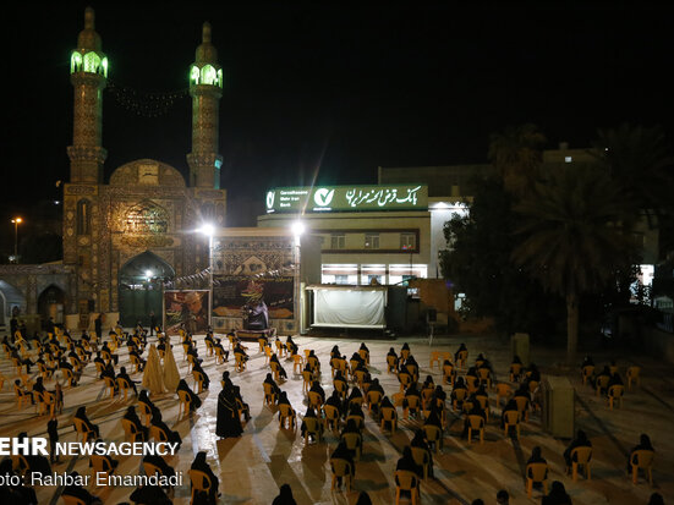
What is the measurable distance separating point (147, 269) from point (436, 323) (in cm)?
1800

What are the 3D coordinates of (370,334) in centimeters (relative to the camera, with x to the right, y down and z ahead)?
(175, 437, 2735)

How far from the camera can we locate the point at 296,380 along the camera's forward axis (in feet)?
57.2

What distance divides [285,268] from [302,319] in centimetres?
294

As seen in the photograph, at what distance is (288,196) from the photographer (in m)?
43.6

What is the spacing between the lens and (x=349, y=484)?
890 centimetres

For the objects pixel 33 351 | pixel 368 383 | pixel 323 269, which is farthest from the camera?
pixel 323 269

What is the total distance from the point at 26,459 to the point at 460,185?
152ft

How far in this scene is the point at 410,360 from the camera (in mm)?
15628

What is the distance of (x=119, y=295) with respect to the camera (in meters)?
31.3

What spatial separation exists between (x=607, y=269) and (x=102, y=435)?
16841mm

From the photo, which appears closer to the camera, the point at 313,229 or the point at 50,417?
the point at 50,417

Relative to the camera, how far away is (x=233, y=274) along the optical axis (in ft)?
93.3

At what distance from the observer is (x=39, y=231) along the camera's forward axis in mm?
58083

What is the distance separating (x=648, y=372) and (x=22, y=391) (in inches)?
818

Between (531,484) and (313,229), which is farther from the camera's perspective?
(313,229)

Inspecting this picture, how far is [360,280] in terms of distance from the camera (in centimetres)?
4085

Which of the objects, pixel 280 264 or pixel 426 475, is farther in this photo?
pixel 280 264

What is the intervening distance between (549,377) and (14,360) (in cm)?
1675

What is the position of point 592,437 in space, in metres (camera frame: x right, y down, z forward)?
(5.93, 4.29, 12.01)

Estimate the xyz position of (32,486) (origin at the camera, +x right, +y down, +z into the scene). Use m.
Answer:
(-5.23, 4.01, 8.71)

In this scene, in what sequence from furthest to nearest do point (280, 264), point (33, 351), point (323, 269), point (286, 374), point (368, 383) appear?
1. point (323, 269)
2. point (280, 264)
3. point (33, 351)
4. point (286, 374)
5. point (368, 383)

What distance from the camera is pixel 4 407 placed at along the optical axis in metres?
14.2
